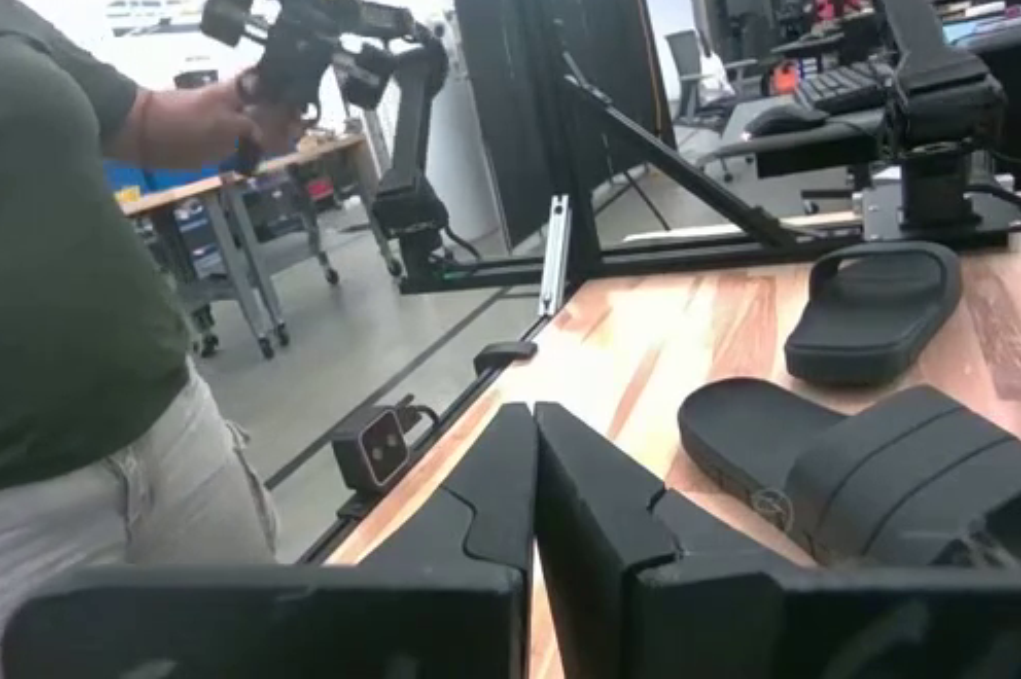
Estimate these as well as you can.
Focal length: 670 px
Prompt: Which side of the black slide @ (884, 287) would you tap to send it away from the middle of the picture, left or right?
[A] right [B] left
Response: [B] left

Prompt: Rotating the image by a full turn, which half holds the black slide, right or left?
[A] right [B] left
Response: [A] right

